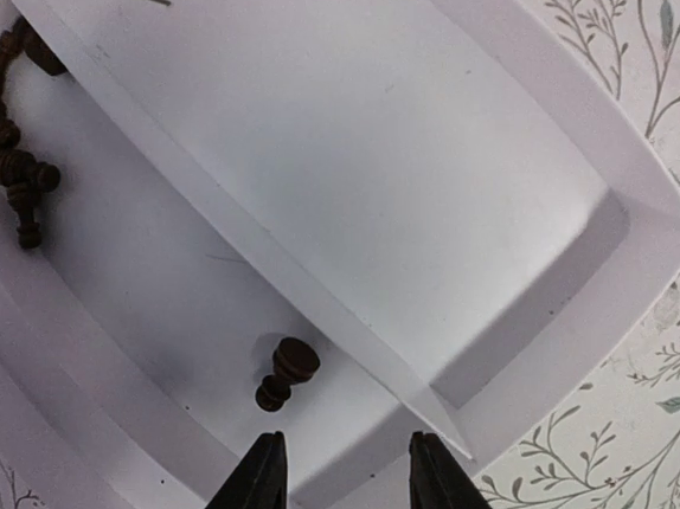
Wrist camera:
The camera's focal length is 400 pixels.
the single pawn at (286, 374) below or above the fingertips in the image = Above.
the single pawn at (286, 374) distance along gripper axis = 4 centimetres.
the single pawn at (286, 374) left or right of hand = Left.
